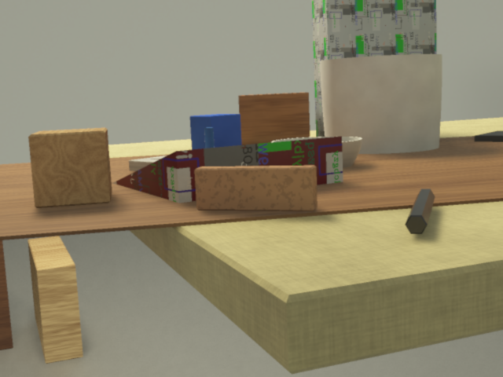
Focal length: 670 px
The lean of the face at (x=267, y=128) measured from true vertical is 0 degrees.
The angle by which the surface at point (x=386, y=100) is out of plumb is 2 degrees.
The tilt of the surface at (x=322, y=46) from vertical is 0 degrees.
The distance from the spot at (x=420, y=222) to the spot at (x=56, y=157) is 232 millimetres.
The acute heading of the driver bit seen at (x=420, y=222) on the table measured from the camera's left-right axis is 73 degrees.
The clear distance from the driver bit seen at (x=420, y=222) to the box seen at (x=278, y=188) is 53 millimetres.
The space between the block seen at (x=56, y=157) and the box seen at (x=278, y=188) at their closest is 69 millimetres.
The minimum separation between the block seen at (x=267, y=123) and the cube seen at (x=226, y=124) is 40 millimetres.
